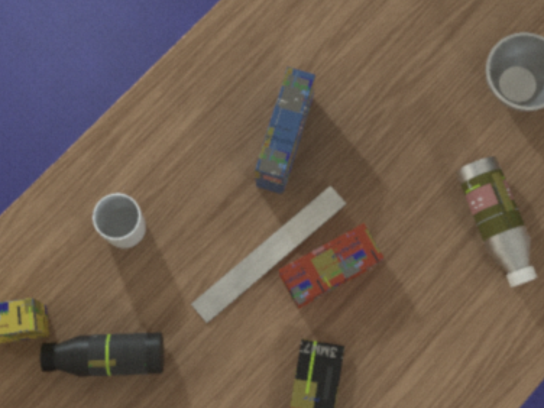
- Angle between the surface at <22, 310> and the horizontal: 0 deg
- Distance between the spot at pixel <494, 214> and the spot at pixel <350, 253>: 16 centimetres
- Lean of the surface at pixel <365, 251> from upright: 90 deg
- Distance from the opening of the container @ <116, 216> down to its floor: 6 centimetres
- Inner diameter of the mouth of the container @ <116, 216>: 5 centimetres
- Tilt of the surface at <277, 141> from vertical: 90 deg
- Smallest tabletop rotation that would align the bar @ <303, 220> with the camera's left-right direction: 41 deg
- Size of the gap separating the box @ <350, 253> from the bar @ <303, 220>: 1 centimetre
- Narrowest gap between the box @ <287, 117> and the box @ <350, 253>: 8 centimetres
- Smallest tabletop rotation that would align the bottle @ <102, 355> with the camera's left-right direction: 2 deg
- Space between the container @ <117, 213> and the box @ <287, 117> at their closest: 13 centimetres
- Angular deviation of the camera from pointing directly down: 12 deg
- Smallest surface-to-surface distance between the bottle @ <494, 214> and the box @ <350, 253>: 11 centimetres
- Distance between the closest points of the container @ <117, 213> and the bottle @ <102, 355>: 9 centimetres
